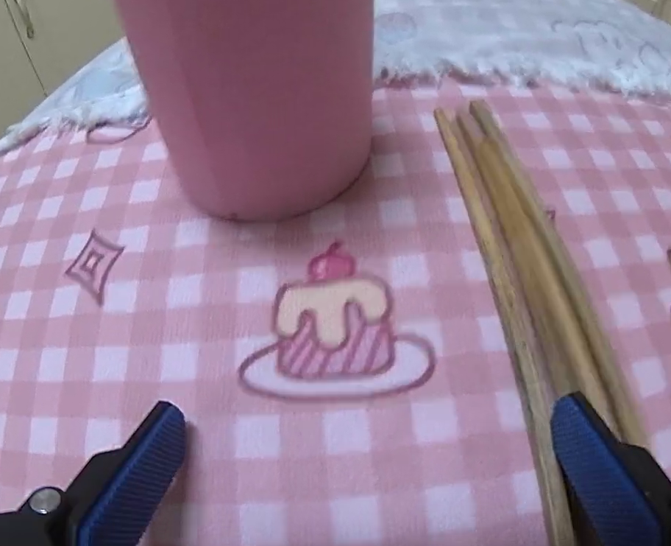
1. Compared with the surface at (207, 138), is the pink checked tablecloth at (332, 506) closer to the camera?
Yes.
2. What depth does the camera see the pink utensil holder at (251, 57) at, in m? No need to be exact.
0.10
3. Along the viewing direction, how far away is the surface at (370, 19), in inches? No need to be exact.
5
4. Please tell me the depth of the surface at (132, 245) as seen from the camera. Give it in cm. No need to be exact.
15
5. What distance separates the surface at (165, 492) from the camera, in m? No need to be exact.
0.11
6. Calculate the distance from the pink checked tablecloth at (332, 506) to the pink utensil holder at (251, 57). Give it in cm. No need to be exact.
12
